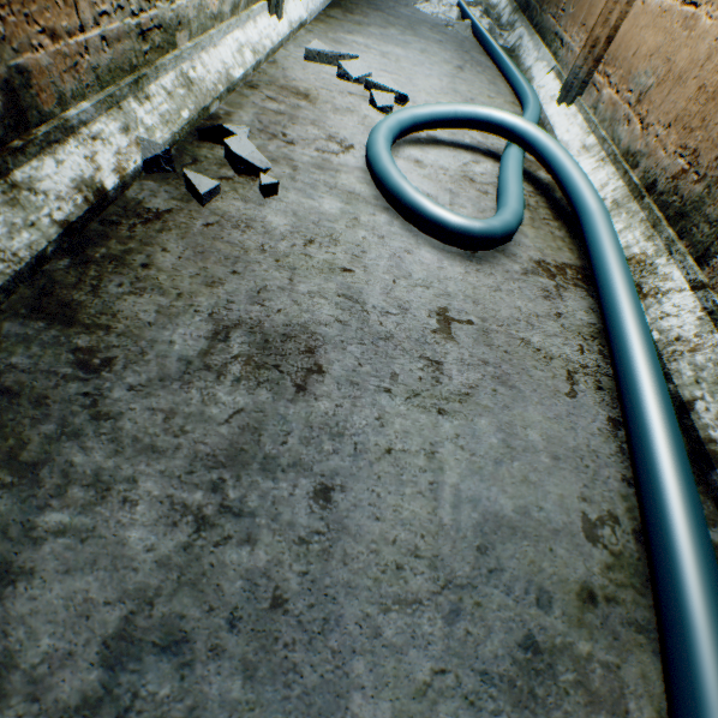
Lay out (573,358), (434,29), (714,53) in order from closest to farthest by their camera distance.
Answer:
(573,358), (714,53), (434,29)

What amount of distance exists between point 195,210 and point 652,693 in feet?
4.52

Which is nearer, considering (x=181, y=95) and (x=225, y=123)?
(x=181, y=95)

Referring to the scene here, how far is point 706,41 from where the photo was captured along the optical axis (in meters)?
1.28

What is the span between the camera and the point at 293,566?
0.58 metres

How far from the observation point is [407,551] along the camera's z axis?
24.6 inches

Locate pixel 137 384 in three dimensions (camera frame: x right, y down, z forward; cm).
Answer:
(-41, 5, 72)

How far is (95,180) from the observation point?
3.18 ft

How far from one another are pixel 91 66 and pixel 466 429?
4.13 ft

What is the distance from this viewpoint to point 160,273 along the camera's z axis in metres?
0.90

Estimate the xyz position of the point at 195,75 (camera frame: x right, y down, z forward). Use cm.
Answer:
(-58, -100, 139)

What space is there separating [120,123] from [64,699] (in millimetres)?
1250

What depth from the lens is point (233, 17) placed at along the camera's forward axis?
66.0 inches

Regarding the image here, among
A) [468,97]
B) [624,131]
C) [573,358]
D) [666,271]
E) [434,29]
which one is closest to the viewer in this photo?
[573,358]

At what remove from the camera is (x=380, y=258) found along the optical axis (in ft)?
3.64

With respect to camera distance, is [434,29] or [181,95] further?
[434,29]

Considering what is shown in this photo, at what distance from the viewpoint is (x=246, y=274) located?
0.96 m

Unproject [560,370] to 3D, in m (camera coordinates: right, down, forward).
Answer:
(0.51, 0.03, 0.97)

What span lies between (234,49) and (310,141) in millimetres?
598

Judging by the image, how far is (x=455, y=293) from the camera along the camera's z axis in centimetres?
108

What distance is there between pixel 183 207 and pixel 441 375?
33.0 inches

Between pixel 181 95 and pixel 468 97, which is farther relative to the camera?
pixel 468 97

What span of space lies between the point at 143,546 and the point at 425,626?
43cm
